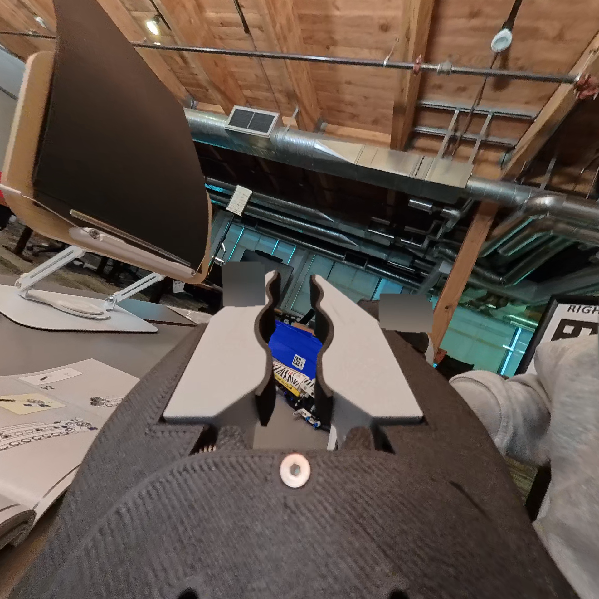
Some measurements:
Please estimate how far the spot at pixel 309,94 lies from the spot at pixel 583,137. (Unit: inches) 111.1 in
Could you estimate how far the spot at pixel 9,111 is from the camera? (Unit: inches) 193.1 in
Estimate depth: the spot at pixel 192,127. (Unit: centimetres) 361.9 cm
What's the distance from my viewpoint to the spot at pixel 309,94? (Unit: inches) 121.3 in
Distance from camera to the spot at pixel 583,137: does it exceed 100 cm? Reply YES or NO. YES
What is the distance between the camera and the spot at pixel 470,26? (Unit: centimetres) 198.3 cm
